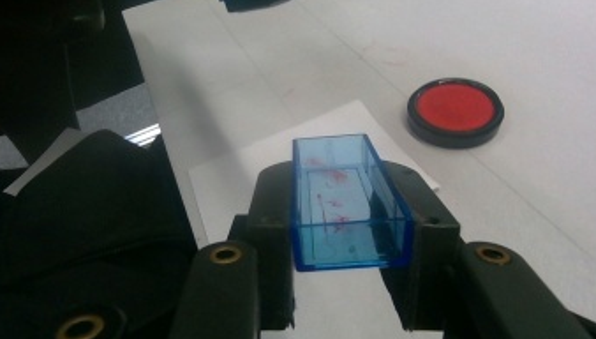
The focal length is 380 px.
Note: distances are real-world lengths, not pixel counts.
the point at (575, 52) → the point at (300, 154) length: 32.6 cm
front-most of the point at (362, 52), the point at (300, 154): The point at (300, 154)
the point at (300, 186) distance from lens: 10.5 cm
estimated depth of the point at (450, 103): 29.3 cm
the point at (476, 172) z-depth: 26.1 cm
the point at (417, 235) depth: 7.4 cm
distance from camera to the point at (575, 52): 33.0 cm
straight-line distance the point at (476, 172) to the point at (300, 186): 19.8 cm
